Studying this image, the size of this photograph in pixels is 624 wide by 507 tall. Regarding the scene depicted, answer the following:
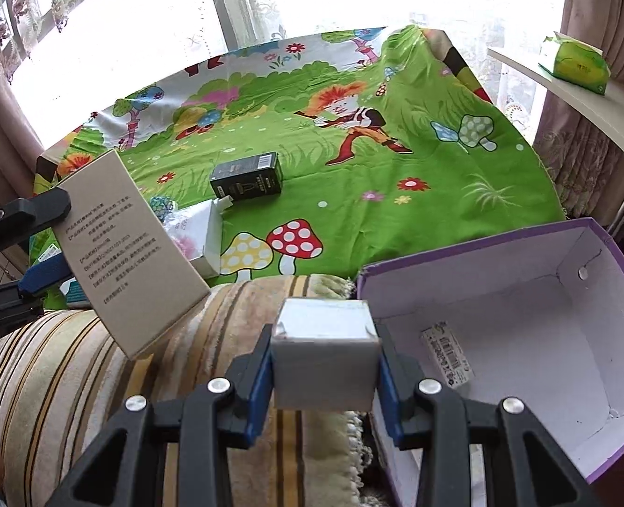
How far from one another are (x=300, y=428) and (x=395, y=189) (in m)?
0.27

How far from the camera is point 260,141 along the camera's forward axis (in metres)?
0.45

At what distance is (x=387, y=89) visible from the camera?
0.41 meters

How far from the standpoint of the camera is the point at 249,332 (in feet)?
0.52

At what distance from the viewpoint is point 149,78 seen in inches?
23.24

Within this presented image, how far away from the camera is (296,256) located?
276 mm

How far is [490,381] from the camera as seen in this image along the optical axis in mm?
245

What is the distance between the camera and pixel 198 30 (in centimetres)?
53.4

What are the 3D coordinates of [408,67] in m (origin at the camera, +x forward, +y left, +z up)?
(0.398, -0.161, 0.319)

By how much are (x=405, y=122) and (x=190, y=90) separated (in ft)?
1.73

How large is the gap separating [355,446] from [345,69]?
0.62m

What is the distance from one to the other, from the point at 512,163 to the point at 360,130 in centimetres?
23.0

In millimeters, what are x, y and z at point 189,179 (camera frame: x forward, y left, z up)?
(420, 197, 118)

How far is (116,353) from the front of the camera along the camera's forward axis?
0.472 feet

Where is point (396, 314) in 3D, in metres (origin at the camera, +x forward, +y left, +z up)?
(0.312, -0.095, -0.070)

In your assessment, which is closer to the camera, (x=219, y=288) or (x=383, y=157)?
(x=219, y=288)

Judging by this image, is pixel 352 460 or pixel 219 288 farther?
pixel 219 288

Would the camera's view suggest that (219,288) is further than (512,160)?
No

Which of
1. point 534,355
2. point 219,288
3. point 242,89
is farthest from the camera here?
point 242,89

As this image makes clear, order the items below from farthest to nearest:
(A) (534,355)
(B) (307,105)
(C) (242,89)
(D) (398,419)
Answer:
(C) (242,89) > (B) (307,105) > (A) (534,355) > (D) (398,419)

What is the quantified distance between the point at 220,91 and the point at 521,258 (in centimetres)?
66.6

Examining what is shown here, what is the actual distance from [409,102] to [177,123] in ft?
1.67

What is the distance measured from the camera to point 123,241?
116 mm
